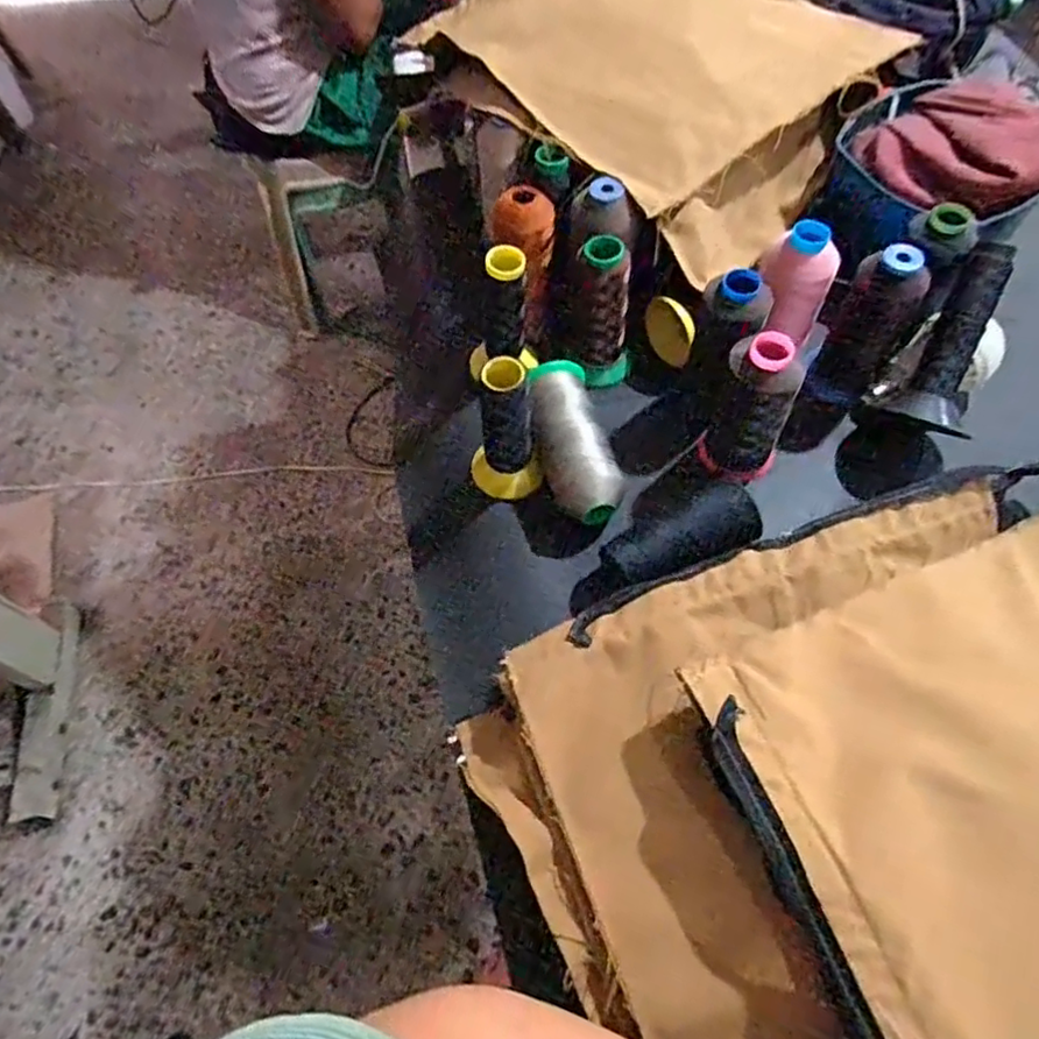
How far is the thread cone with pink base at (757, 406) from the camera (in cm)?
53.6
